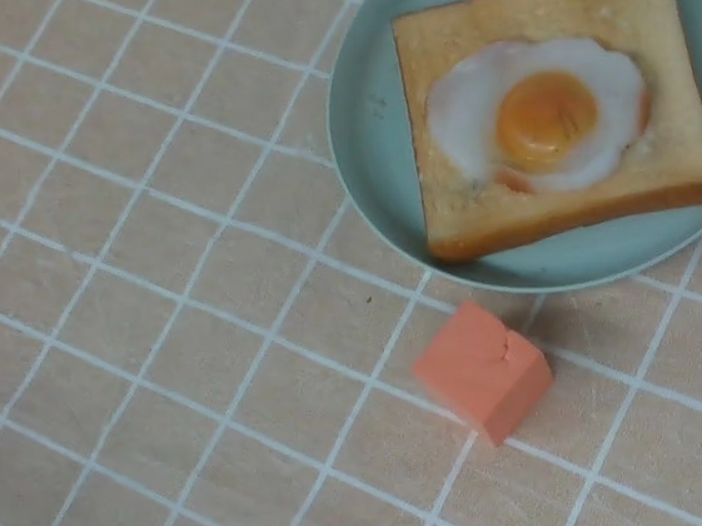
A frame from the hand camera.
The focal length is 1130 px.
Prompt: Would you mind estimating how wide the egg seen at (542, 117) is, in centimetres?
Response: A gripper closing on the egg seen at (542, 117) needs an opening of about 8.6 cm.

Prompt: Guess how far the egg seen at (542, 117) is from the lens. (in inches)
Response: From the viewpoint of this photo, the egg seen at (542, 117) is 17.2 in away.

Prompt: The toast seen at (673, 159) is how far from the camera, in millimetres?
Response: The camera sees the toast seen at (673, 159) at a depth of 429 mm.

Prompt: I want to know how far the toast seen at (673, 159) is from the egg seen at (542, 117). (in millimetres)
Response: The segment joining the toast seen at (673, 159) and the egg seen at (542, 117) has a length of 53 mm.

